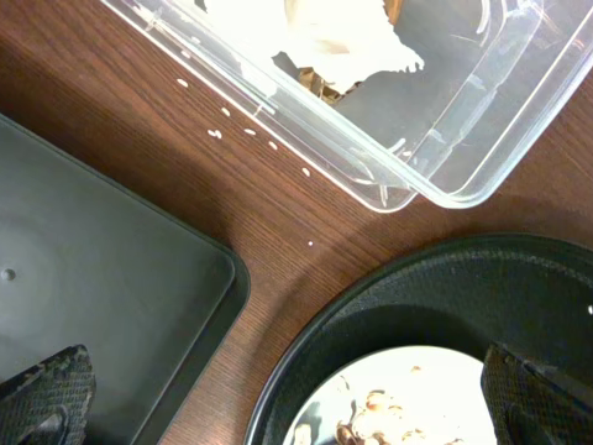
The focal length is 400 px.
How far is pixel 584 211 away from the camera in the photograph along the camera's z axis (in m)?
0.306

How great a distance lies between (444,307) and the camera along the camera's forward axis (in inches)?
11.49

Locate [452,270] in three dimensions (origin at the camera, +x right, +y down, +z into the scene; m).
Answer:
(0.112, 0.034, 0.290)

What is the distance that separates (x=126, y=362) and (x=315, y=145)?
0.194 metres

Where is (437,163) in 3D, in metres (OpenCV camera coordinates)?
(0.098, -0.041, 0.280)

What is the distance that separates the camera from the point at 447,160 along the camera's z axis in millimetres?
278

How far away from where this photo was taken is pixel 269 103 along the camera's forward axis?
267mm

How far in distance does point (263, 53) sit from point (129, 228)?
14.0 cm

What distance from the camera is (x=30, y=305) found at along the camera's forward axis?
10.01 inches

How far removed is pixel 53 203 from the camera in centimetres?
25.3

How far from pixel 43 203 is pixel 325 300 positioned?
0.645 ft

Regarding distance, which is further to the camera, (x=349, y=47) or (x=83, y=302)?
(x=83, y=302)

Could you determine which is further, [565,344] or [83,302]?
[565,344]

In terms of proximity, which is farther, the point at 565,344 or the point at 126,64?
the point at 565,344

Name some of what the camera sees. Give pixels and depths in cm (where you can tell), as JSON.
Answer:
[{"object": "clear tub", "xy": [476, 136]}, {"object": "shallow black tray", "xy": [31, 247], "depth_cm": 25.2}]

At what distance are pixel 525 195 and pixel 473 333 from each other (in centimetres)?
10.9

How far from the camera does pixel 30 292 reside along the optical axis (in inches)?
9.99

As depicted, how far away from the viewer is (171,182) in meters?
0.266
